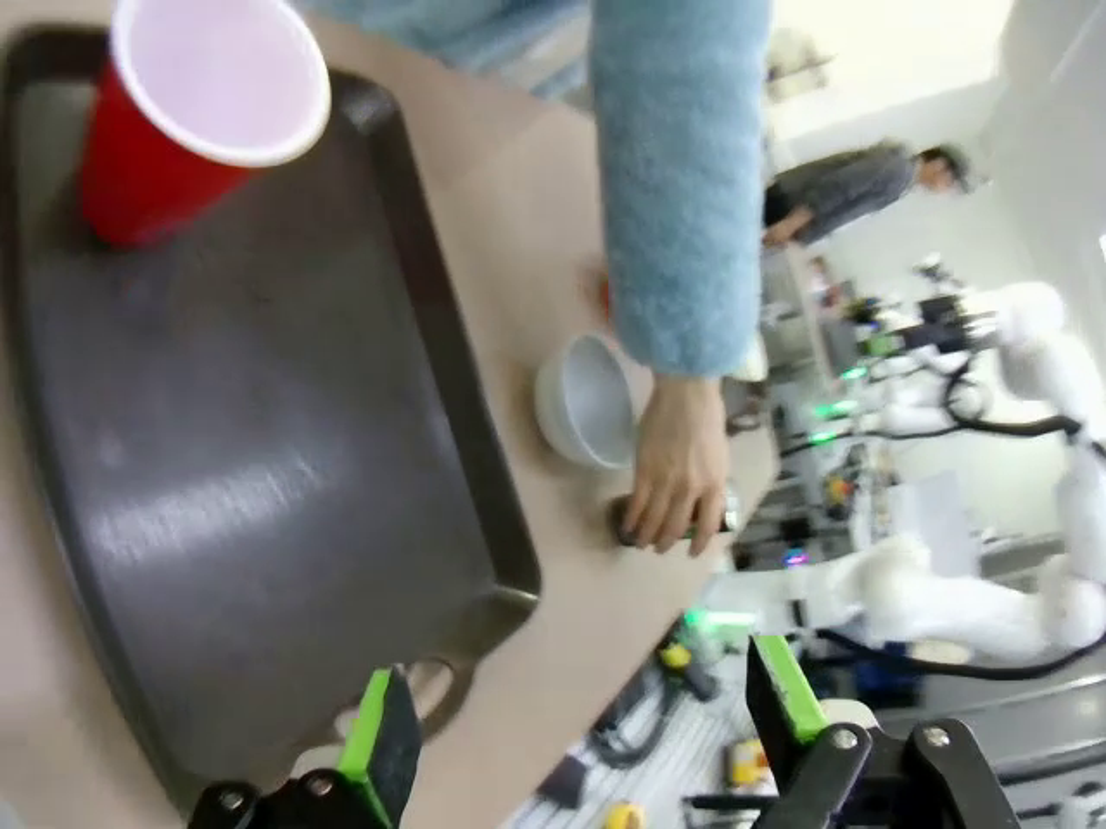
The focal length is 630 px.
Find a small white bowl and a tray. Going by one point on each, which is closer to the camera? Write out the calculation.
Small white bowl: at (584, 372), depth ≈ 52.2 cm
Tray: at (282, 501), depth ≈ 31.2 cm
Depths: 31.2 < 52.2
Answer: tray
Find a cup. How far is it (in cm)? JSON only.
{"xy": [213, 99], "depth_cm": 23.0}
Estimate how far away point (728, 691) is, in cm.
105.0
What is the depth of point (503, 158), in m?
0.544
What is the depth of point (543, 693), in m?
0.434
